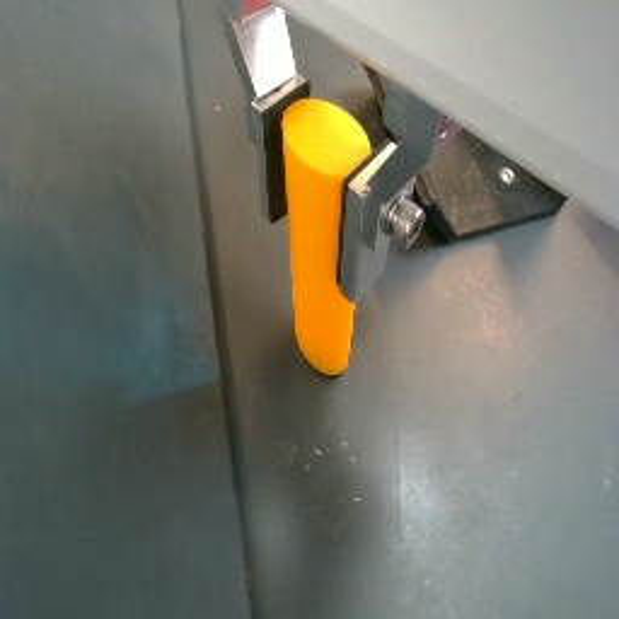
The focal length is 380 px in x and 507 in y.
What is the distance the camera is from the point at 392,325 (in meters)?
0.212

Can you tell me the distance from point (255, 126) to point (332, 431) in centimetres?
11.4

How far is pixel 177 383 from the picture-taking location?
0.167 m

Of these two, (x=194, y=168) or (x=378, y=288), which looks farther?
(x=194, y=168)

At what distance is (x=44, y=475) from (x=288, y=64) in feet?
0.428

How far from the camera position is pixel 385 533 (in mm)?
170

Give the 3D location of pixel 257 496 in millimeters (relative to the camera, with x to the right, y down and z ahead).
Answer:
(-21, 66, 176)

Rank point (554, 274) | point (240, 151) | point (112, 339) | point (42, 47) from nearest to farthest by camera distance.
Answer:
point (112, 339), point (42, 47), point (554, 274), point (240, 151)

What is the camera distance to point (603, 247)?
23.3 centimetres

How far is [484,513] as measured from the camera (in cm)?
17.3

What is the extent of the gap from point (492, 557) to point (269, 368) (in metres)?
0.123

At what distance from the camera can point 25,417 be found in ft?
0.395

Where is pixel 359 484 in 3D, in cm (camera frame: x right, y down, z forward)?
(2.7, 6.2, 17.9)

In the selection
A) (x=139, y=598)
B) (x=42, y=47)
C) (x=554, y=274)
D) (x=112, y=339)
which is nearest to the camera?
(x=139, y=598)

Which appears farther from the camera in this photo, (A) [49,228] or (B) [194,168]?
(B) [194,168]

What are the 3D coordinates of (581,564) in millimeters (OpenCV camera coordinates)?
(123, 85, 165)

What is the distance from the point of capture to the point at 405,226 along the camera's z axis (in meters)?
0.115

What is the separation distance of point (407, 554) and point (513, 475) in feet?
0.200

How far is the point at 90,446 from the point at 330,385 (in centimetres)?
11.1

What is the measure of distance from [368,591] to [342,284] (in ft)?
0.331

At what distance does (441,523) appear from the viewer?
172mm

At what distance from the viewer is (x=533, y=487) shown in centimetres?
17.8

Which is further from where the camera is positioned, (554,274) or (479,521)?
(554,274)
